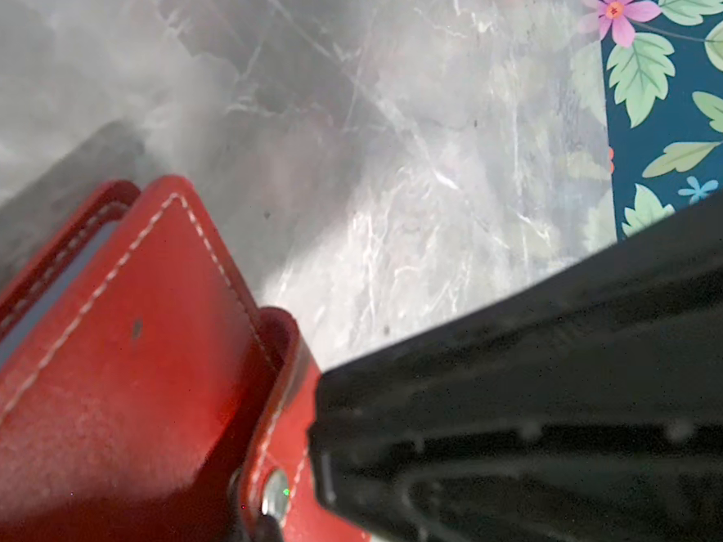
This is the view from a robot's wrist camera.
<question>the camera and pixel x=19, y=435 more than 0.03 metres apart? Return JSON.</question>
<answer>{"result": true}</answer>
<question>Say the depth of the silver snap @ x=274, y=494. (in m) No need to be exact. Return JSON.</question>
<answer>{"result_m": 0.10}</answer>
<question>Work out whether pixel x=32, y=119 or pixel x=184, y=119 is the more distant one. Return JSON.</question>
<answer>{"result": "pixel x=184, y=119"}</answer>
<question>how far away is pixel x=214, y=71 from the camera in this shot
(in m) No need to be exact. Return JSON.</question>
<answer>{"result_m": 0.11}</answer>
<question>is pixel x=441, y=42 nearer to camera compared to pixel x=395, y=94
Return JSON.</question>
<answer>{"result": false}</answer>
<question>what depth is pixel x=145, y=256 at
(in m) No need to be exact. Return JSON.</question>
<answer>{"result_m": 0.08}</answer>
